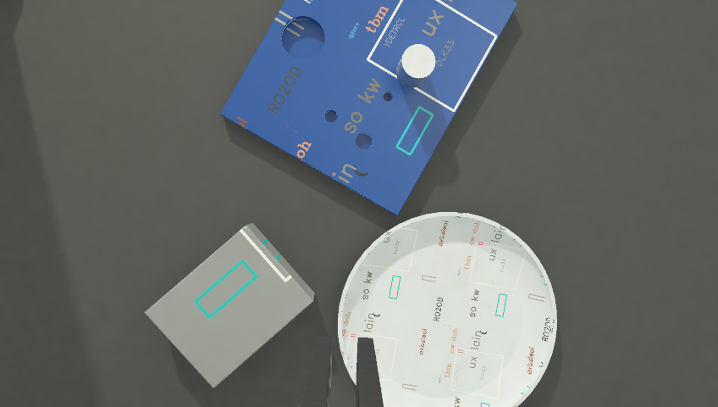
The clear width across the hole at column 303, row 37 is 3 cm.
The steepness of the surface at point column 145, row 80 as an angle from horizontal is 0°.
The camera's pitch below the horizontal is 86°.
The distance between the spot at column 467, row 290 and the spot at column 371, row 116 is 14 cm.
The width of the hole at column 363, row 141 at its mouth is 1 cm.
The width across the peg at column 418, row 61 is 2 cm.
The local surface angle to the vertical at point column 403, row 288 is 90°.
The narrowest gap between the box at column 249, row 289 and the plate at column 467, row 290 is 2 cm.
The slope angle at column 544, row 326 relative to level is 30°.
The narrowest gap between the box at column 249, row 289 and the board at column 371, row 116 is 5 cm.
